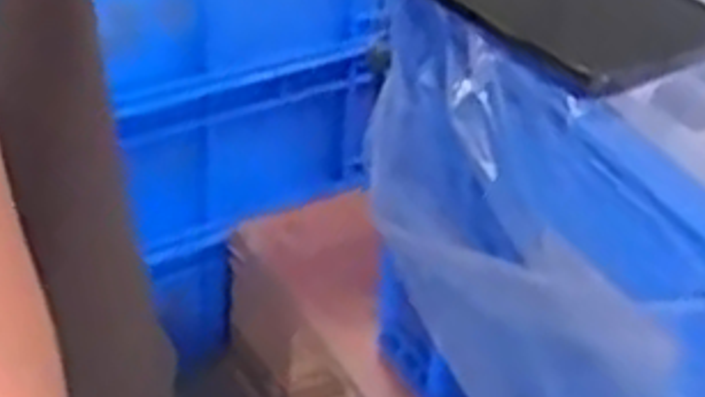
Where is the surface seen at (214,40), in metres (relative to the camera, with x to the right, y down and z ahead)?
(-0.077, -0.089, 0.798)

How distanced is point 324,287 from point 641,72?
36.0 centimetres

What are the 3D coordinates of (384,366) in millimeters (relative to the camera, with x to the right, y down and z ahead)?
(17, 89, 755)

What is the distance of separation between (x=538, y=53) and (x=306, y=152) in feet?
1.356

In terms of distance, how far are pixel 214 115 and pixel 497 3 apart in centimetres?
35.1

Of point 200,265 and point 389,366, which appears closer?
point 389,366

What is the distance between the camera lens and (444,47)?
525mm

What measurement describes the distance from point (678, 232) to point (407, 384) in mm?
334

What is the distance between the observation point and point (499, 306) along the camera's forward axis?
484mm

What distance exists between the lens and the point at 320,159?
884mm

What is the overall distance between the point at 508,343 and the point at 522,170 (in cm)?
5.9

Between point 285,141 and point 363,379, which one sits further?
point 285,141

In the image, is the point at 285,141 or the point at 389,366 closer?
the point at 389,366

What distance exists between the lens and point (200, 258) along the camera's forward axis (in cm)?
87.3

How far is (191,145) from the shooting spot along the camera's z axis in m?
0.843

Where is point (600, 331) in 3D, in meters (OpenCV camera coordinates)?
(0.080, 0.043, 0.453)

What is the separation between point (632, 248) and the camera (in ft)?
1.447

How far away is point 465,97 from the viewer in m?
0.490

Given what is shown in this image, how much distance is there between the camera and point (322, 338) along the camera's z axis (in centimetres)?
78.8

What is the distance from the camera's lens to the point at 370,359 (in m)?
0.767

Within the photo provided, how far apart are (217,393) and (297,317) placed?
10.8 cm
